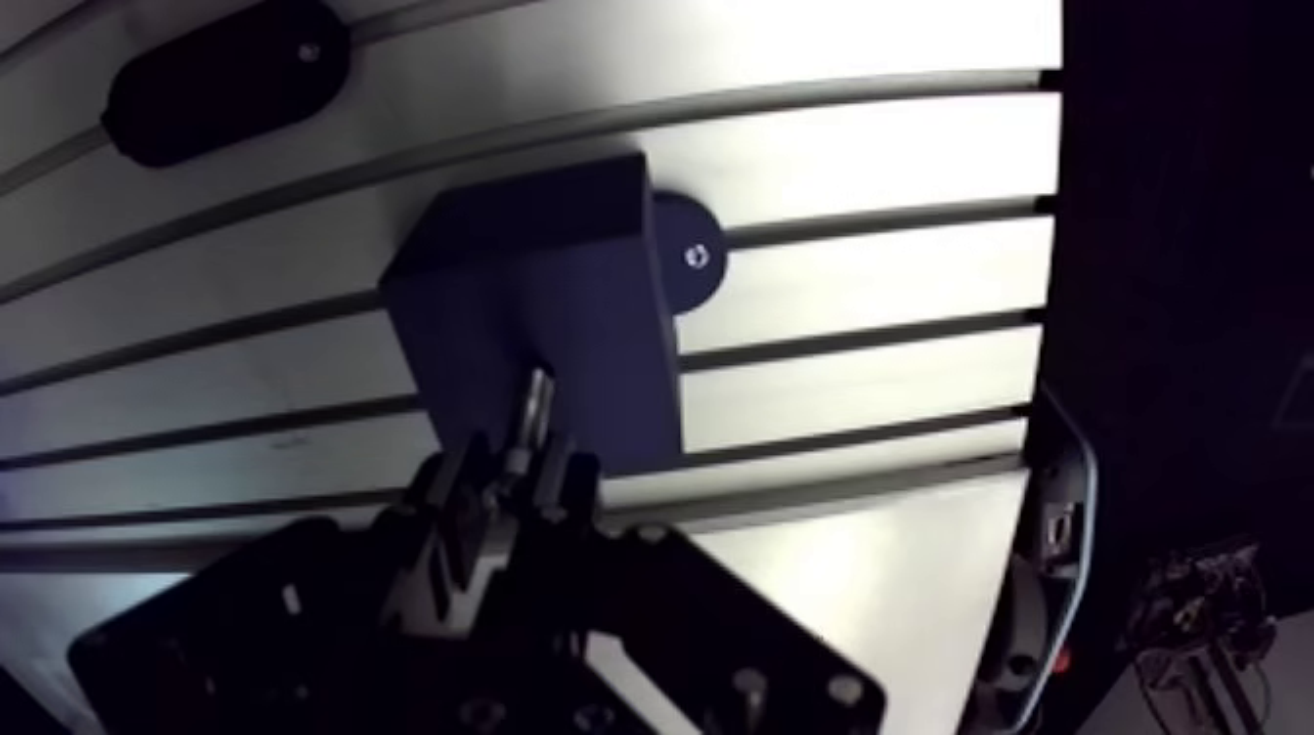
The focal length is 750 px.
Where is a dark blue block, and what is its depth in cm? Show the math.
Pixel: (523, 278)
Opposite edges: (406, 351), (666, 308)
Size in pixels = √((666 - 406)² + (351 - 308)²) = 264 px
Real size ≈ 7.5 cm
Distance from the camera = focal length × real size / size in pixels = 750 × 7.5 / 264 = 21.3 cm
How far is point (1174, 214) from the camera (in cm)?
124.9
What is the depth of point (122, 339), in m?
0.283
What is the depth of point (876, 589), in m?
0.362
